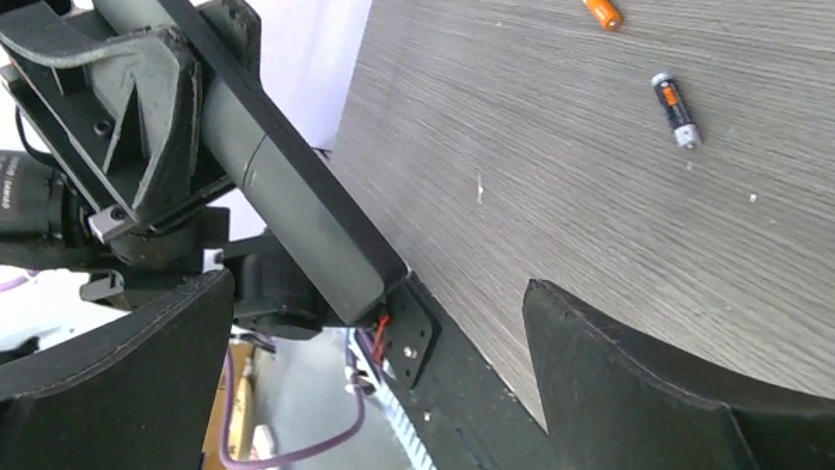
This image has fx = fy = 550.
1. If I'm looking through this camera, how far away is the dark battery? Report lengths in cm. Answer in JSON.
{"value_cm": 26.2}
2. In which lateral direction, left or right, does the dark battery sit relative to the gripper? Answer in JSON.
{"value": "right"}
